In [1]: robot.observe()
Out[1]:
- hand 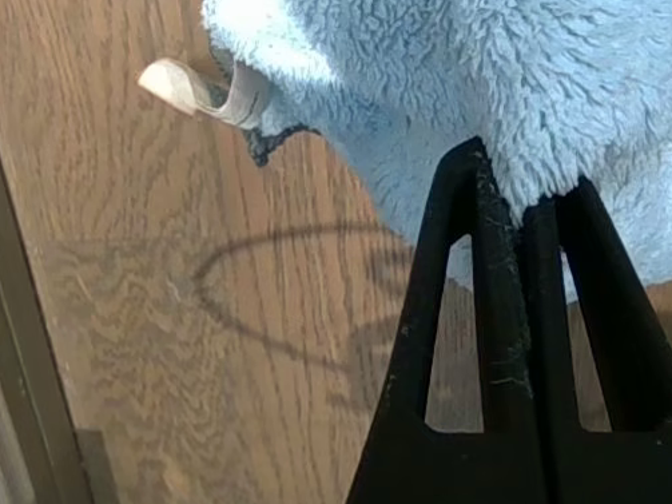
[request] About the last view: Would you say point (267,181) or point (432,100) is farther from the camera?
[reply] point (267,181)
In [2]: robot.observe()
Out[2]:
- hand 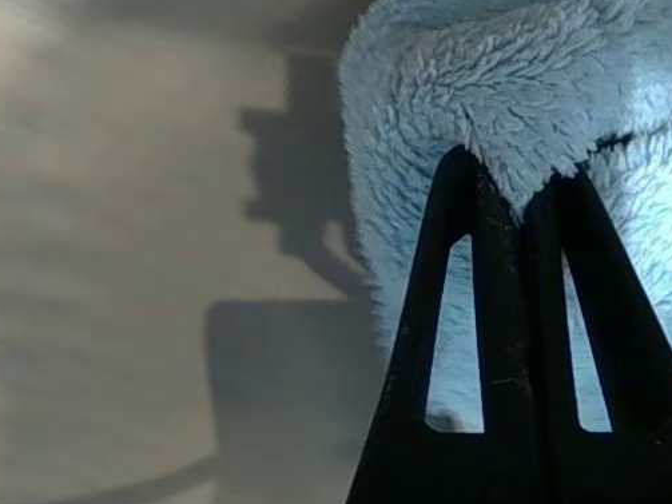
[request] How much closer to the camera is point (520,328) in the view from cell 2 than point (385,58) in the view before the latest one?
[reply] 39 mm
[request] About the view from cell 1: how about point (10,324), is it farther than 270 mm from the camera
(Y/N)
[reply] Y
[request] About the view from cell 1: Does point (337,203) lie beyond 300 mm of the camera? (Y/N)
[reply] Y
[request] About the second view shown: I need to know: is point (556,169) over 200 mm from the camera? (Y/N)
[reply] N
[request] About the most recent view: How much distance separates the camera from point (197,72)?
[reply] about 174 mm
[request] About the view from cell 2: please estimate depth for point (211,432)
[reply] about 207 mm
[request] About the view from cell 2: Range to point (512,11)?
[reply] about 143 mm
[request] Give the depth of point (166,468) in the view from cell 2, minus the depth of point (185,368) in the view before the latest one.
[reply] -369 mm
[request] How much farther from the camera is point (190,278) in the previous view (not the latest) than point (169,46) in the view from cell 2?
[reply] 374 mm
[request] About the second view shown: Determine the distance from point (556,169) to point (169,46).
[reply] about 85 mm
